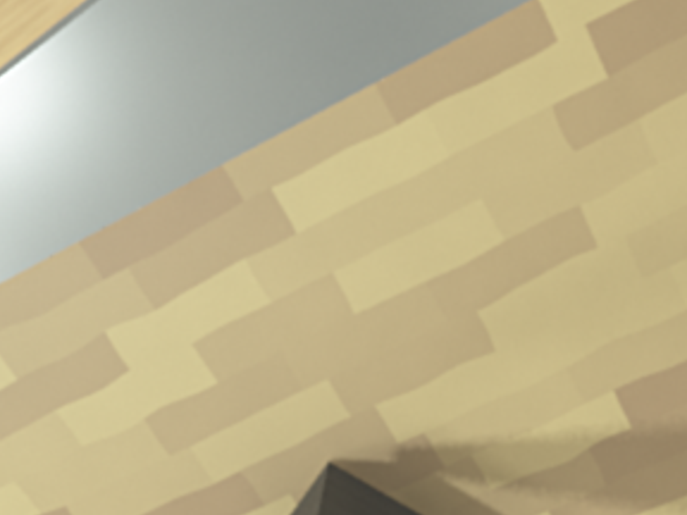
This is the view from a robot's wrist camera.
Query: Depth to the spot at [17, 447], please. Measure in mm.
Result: The spot at [17, 447] sits about 196 millimeters away.
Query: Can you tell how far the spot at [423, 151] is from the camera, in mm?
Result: It's about 168 millimeters away.
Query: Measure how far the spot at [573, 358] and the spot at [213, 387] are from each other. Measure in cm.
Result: It's about 8.0 centimeters.
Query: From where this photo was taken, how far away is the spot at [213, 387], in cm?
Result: Somewhere near 18.8 centimeters.
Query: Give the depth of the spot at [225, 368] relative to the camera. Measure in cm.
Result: Roughly 18.6 centimeters.
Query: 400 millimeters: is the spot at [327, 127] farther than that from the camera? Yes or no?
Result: no
